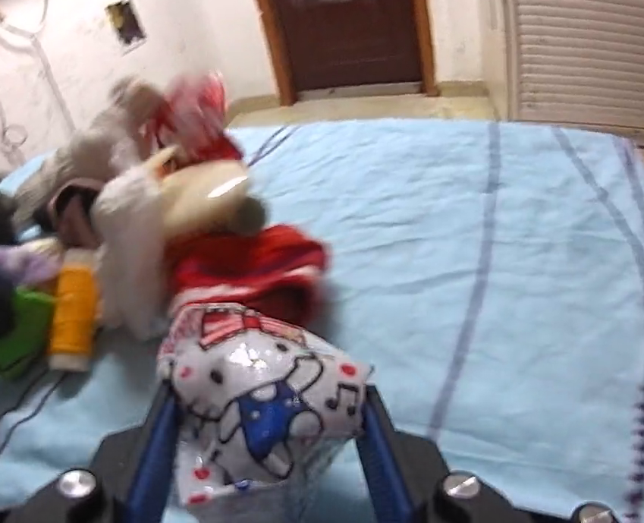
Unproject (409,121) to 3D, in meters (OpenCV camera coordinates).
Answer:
(0.065, -0.100, 0.323)

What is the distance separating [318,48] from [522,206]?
2.436 meters

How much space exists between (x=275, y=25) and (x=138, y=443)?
2573 mm

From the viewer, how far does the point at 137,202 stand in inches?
6.92

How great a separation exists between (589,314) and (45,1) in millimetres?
1615

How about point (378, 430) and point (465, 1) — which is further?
point (465, 1)

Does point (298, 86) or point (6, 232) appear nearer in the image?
point (6, 232)

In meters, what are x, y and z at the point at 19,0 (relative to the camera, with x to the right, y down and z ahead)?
(-0.875, -0.812, 1.026)

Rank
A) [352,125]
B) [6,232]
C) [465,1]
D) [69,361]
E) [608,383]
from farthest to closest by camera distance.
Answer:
[465,1], [352,125], [6,232], [69,361], [608,383]

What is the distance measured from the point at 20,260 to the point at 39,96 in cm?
130.9

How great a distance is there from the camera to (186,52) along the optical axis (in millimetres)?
2084

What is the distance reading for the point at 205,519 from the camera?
0.091 m

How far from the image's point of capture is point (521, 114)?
5.905 feet

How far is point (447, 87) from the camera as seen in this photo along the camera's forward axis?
2362 mm

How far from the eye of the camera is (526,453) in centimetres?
13.0

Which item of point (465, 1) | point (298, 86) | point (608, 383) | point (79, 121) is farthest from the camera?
point (298, 86)

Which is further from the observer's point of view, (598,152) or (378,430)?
(598,152)

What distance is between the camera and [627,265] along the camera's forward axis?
0.608ft

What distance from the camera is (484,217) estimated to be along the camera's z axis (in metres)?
0.230

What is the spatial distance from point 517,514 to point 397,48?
2.570m

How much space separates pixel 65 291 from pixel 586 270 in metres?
0.237

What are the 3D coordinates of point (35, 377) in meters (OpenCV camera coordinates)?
(-0.133, 0.054, 0.184)

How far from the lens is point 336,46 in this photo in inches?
93.22
